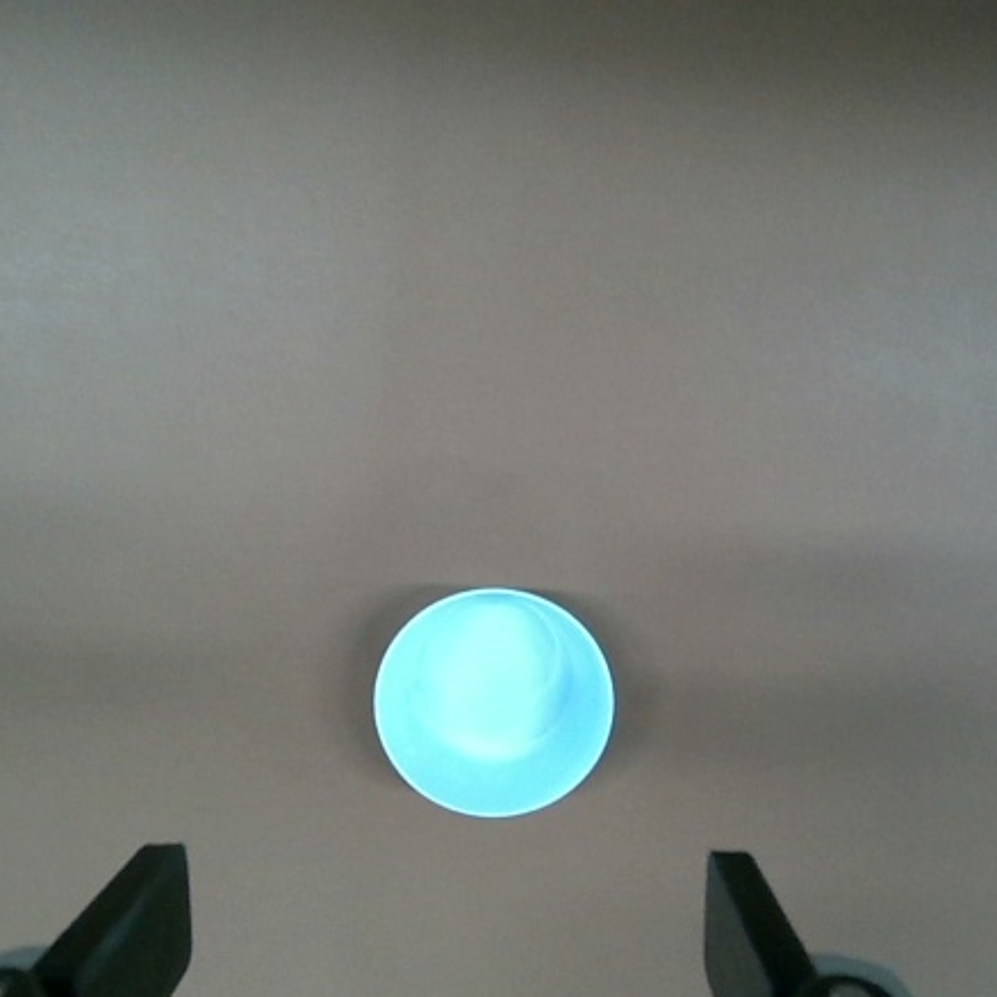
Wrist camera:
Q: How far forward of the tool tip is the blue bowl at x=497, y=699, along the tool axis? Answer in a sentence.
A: For the fingertips to be even with the blue bowl at x=497, y=699, the arm must advance 12.4 inches.
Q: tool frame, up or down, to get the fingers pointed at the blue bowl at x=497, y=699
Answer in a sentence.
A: To aim directly at the blue bowl at x=497, y=699, the end effector must shift, in its own frame, down.
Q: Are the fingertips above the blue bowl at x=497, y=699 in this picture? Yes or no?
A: No.
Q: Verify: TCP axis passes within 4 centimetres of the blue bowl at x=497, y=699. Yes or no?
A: no
